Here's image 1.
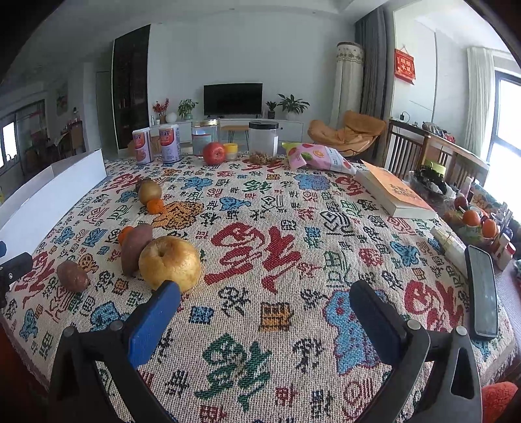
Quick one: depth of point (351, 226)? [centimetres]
~30.3 cm
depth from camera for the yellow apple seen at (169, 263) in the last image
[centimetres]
~17.2 cm
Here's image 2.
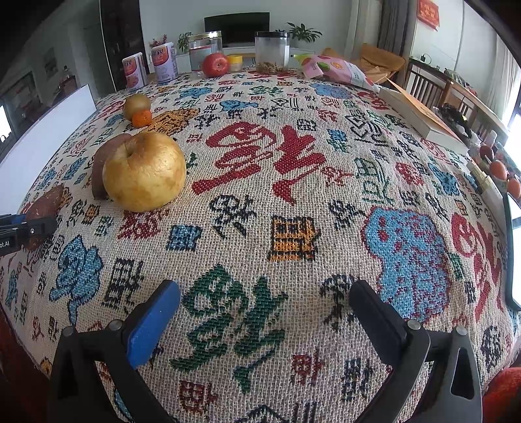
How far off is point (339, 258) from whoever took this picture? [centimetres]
~11.9 cm
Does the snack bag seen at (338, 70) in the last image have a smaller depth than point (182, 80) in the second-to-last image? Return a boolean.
true
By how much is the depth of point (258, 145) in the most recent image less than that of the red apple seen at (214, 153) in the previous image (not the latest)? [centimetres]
31.2 cm
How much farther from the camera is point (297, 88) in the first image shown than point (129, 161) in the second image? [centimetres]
226.2 cm
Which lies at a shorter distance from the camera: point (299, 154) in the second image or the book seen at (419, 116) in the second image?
point (299, 154) in the second image
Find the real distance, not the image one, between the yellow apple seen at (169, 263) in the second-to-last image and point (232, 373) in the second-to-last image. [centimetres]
~11.5 cm
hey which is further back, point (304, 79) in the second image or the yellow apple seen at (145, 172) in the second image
point (304, 79) in the second image
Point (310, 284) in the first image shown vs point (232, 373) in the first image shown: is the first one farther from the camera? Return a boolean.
true
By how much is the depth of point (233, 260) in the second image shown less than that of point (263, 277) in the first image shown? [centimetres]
10.3 cm
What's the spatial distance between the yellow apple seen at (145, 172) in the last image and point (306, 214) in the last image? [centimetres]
~11.3 cm
